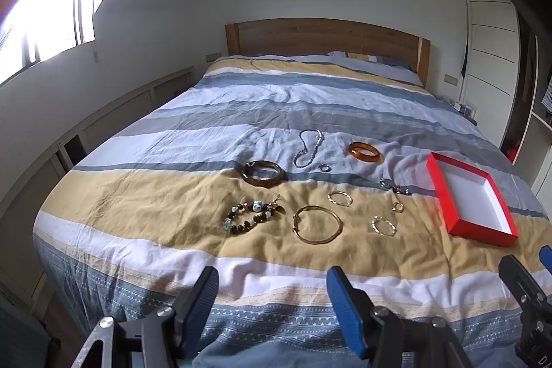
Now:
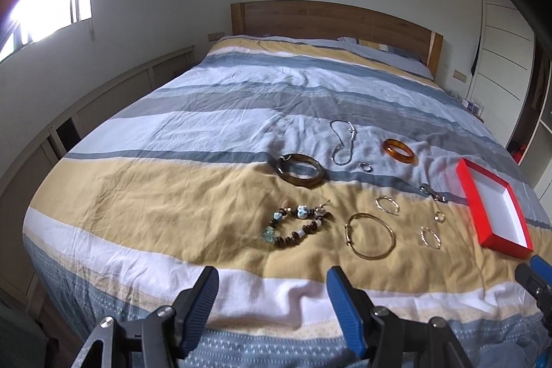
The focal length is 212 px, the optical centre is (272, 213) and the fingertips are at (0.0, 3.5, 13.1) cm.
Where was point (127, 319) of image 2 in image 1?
[114, 293]
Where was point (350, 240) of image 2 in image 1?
[296, 228]
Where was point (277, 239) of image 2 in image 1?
[232, 227]
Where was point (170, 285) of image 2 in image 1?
[146, 261]
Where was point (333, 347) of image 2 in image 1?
[256, 312]
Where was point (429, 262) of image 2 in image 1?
[377, 247]
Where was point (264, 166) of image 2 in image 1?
[231, 171]
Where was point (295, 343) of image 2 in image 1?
[228, 307]
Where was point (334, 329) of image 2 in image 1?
[263, 300]
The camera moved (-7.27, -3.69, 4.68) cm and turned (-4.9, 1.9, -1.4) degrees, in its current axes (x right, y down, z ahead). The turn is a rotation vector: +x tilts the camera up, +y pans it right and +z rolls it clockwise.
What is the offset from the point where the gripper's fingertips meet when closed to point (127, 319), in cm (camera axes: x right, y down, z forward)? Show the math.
In image 1: (114, 293)
Lens distortion: too large to triangulate
Depth by eye ≈ 18.2 cm
Right of the camera ≈ -17.0 cm
Down from the camera ≈ 12.4 cm
Offset = (right, down, depth) - fingertips = (-17.0, 12.4, 18.2) - (0.0, 3.5, 13.1) = (-17.0, 8.9, 5.1) cm
Between the fingers? no
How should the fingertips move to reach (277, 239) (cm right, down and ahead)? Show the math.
In image 1: (232, 227)
Lens distortion: small
Corrected for the turn = (232, 227) rotated by (4.9, -1.9, 1.4) degrees = (225, 208)
Disparity in x = 225 - 277 = -52 px
Pixels from centre = 225 - 272 = -47 px
Depth = (focal length · move right - pixels from centre · move ahead) / disparity = (212 · (-7.27) - (-47) · 4.68) / (-52) = (-1541.24 - (-219.96)) / (-52) = -1321.28 / (-52) = 25.4 cm
Right of the camera = (x - centre x) · depth / focal length = (277 - 272) · 25.4 / 212 = 0.6 cm
Down from the camera = (y - centre y) · depth / focal length = (239 - 213) · 25.4 / 212 = 3.1 cm
Offset = (right, down, depth) - fingertips = (0.6, 3.1, 25.4) - (0.0, 3.5, 13.1) = (0.6, -0.4, 12.3) cm
Between the fingers? no
